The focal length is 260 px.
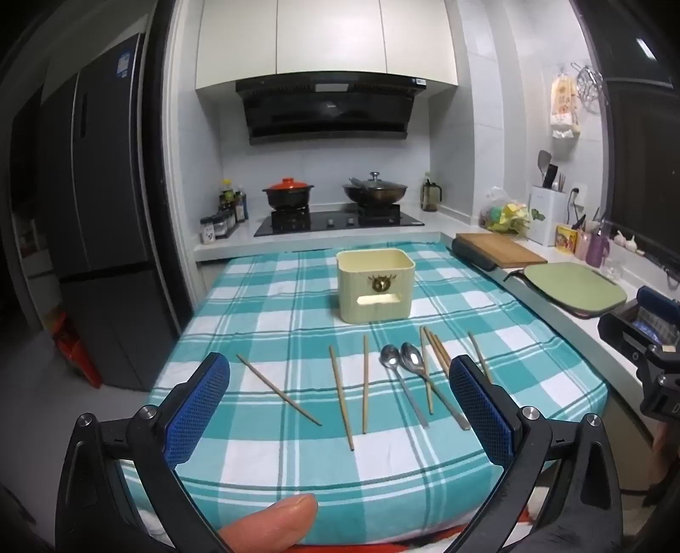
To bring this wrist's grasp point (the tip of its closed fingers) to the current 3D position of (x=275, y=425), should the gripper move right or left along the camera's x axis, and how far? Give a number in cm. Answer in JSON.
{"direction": "left", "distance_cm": 9.1}

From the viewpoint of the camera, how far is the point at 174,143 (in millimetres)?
728

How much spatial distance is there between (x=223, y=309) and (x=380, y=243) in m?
0.648

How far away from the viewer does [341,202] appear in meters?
1.518

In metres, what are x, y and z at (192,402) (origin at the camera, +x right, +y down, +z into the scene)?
(-0.049, 0.040, 0.072)

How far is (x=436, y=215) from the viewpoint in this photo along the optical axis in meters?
1.337

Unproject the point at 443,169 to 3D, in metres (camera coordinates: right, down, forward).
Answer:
(0.599, -0.639, 1.314)

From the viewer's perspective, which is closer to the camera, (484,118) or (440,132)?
(484,118)

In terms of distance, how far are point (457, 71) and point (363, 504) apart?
1573 mm

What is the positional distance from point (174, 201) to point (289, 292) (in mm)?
571

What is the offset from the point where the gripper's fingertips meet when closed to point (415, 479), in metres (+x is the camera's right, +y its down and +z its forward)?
(0.094, 0.204, 0.111)

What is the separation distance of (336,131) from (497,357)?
1.304 m

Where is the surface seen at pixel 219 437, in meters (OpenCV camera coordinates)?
(-0.170, 0.224, 0.302)

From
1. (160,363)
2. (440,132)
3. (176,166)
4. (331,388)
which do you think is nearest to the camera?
(331,388)

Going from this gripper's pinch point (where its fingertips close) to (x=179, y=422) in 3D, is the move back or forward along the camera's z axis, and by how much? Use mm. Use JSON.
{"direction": "back", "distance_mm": 69}

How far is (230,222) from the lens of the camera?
117.3 cm

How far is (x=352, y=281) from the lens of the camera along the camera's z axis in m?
0.525

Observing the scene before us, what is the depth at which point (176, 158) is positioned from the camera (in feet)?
2.484

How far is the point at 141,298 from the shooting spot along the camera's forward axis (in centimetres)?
92.8

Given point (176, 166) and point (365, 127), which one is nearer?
point (176, 166)

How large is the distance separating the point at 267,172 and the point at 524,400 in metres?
1.524

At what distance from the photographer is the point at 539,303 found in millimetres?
506

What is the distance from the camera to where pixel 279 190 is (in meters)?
1.122

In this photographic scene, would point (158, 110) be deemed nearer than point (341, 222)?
Yes

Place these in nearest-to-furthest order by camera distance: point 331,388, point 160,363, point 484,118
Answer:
1. point 331,388
2. point 484,118
3. point 160,363

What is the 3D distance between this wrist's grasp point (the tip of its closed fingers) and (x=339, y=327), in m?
0.432

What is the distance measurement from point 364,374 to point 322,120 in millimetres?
1248
